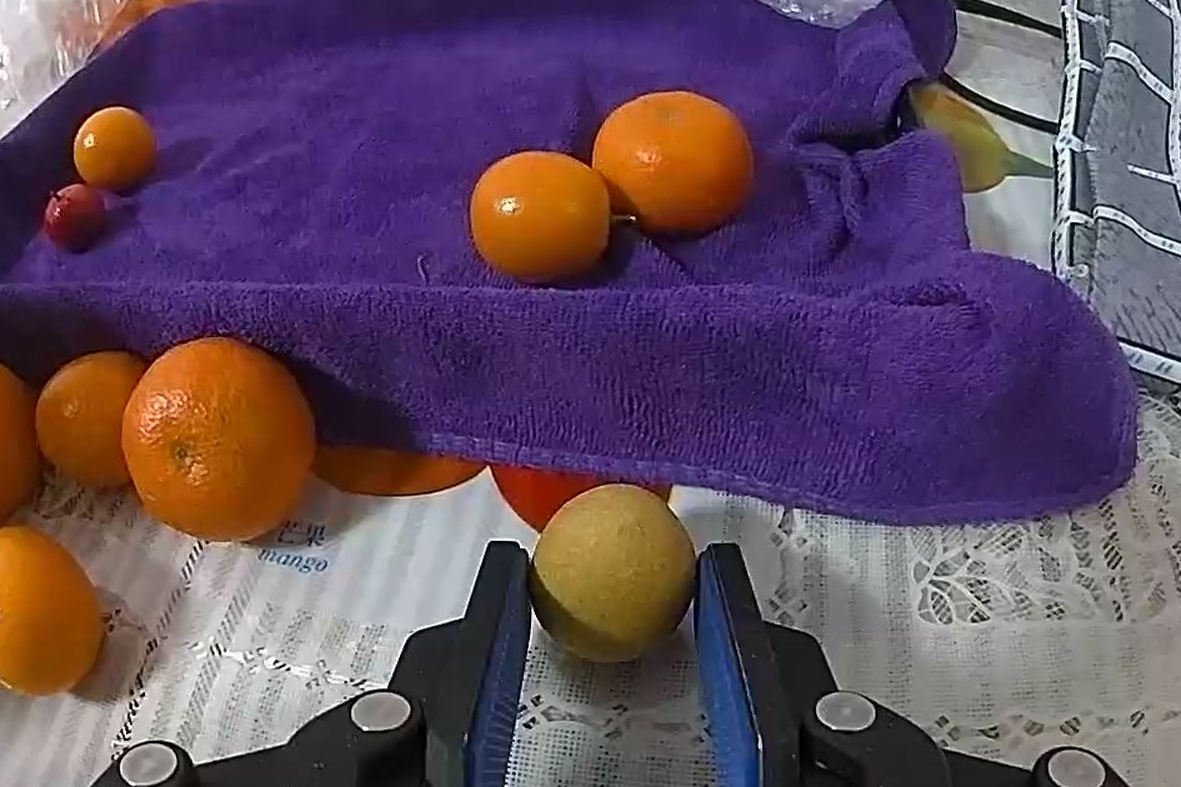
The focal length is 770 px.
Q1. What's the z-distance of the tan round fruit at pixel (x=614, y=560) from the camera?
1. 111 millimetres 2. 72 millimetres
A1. 1.

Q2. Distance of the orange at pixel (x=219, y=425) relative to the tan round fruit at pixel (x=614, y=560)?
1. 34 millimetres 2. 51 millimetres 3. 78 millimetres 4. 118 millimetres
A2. 3.

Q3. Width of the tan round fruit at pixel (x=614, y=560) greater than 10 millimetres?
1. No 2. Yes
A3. 2.

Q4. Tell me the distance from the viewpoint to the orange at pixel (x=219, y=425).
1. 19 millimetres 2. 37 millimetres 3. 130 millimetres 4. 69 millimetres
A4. 3.

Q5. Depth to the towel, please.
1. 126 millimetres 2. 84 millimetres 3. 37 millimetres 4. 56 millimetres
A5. 1.

